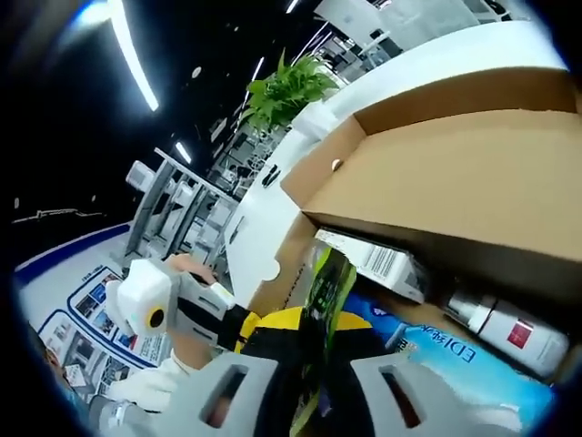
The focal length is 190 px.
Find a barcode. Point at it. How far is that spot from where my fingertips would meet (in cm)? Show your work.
Where the fingertips would meet: at (322, 300), depth ~ 12.8 cm
Barcode: at (380, 259), depth ~ 12.5 cm
Forward = object depth - fingertip depth = 12.5 - 12.8 = -0.3 cm
Right of the fingertips ~ 4.0 cm
Down from the fingertips ~ -2.9 cm
Distance = sqrt(forward**2 + right**2 + down**2) = sqrt((-0.3)**2 + 4.0**2 + (-2.9)**2) = 4.9 cm
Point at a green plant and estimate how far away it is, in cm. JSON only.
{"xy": [279, 96], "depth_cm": 52.7}
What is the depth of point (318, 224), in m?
0.21
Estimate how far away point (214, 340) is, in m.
0.17
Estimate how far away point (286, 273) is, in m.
0.21
